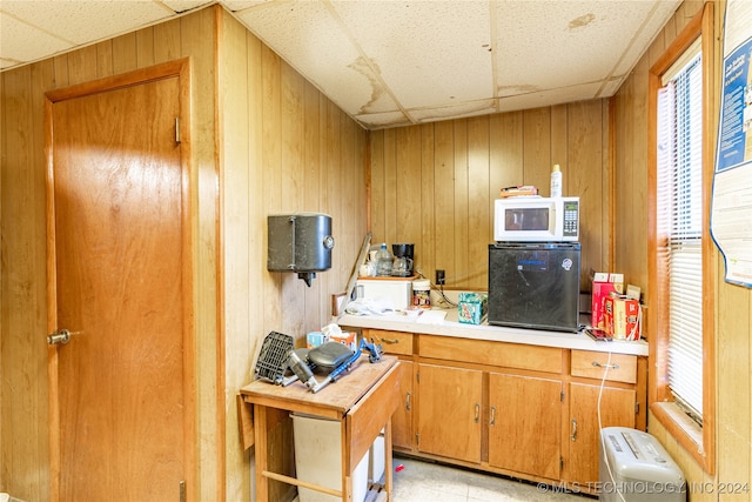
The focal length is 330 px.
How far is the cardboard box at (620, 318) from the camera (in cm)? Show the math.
Edge pixels: (622, 296), (622, 340)
True span ≈ 24.0 cm
Span in the image = 340 − 296 = 44 px
Depth = focal length × true span ÷ span in the image = 330 × 24.0 ÷ 44 = 180.0 cm
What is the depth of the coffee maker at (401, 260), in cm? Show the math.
Edge pixels: (403, 243), (403, 276)
True span ≈ 27.9 cm
Span in the image = 276 − 243 = 33 px
Depth = focal length × true span ÷ span in the image = 330 × 27.9 ÷ 33 = 279.0 cm
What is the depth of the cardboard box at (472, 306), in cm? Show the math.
Edge pixels: (472, 291), (472, 324)
True span ≈ 21.3 cm
Span in the image = 324 − 291 = 33 px
Depth = focal length × true span ÷ span in the image = 330 × 21.3 ÷ 33 = 213.0 cm
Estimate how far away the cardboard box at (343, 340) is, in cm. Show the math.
Edge pixels: (328, 339), (357, 341)
True span ≈ 16.7 cm
Span in the image = √((357 − 328)² + (341 − 339)²) = 29 px
Depth = focal length × true span ÷ span in the image = 330 × 16.7 ÷ 29 = 190.0 cm
